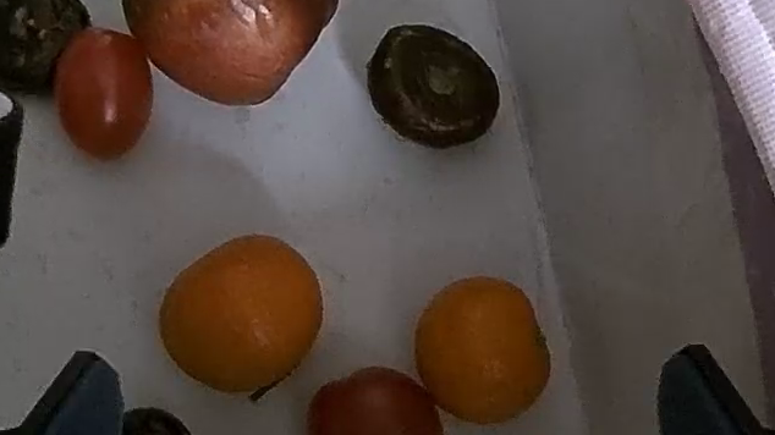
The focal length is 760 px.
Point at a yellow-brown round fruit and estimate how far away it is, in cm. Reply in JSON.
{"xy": [242, 312], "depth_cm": 18.9}
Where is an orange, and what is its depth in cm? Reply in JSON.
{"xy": [481, 345], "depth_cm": 19.7}
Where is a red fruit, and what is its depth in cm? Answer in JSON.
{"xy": [372, 422], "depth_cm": 19.3}
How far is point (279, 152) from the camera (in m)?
0.24
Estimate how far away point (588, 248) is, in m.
0.21
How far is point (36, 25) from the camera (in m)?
0.22
